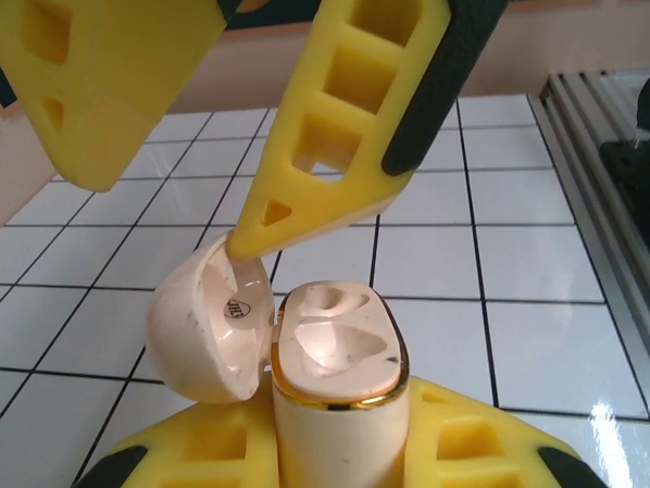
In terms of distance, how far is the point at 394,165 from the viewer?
2.86 inches

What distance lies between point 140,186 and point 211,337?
59.5 centimetres

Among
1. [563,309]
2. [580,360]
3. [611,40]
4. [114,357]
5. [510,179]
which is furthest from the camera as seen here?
[611,40]

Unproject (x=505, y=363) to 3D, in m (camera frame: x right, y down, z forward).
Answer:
(0.141, 0.093, 0.331)

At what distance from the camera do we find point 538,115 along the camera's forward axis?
586mm

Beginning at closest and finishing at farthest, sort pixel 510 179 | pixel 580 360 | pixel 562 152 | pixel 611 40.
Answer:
pixel 580 360 → pixel 510 179 → pixel 562 152 → pixel 611 40

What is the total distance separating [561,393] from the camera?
1.010 ft

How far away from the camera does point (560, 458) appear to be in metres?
0.060

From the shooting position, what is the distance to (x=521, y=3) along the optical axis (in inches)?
24.05

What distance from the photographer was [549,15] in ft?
2.018

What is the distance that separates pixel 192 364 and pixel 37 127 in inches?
2.28

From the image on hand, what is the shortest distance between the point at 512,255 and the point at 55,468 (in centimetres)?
42.3

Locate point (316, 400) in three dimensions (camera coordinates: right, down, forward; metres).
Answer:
(-0.001, 0.022, 0.059)

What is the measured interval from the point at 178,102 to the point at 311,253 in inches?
20.56

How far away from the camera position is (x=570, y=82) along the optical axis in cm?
64.2

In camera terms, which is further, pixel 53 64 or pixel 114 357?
pixel 114 357

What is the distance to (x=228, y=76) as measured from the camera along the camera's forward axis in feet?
2.485

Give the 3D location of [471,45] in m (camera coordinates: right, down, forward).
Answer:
(0.022, -0.030, 0.065)

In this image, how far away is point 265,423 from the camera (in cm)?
6.9

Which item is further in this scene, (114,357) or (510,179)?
(510,179)

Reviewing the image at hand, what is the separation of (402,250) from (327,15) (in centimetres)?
37.9

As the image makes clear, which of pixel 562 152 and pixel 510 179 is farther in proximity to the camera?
pixel 562 152

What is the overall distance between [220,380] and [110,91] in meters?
0.061
